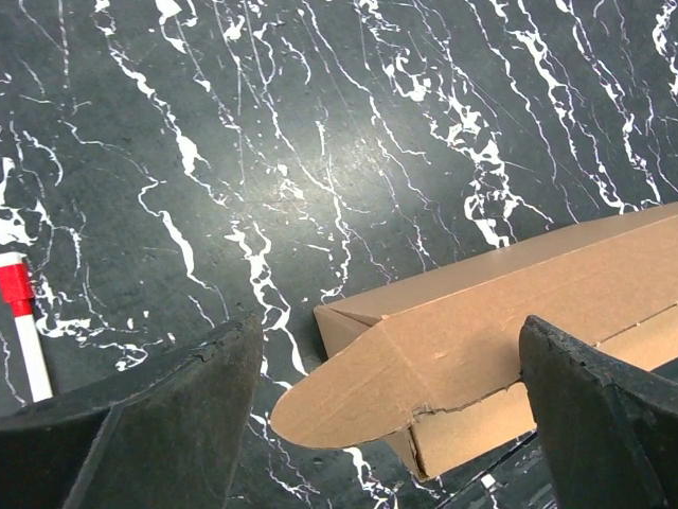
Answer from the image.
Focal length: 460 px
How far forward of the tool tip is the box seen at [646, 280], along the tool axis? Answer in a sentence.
The remaining forward travel before the fingers are even with the box seen at [646, 280] is 31 mm.

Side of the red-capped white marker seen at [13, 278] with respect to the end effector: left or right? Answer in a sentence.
To line up with the red-capped white marker seen at [13, 278], the gripper must shift left.

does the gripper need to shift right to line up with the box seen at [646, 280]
yes

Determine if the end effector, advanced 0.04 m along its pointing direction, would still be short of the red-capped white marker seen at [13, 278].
yes

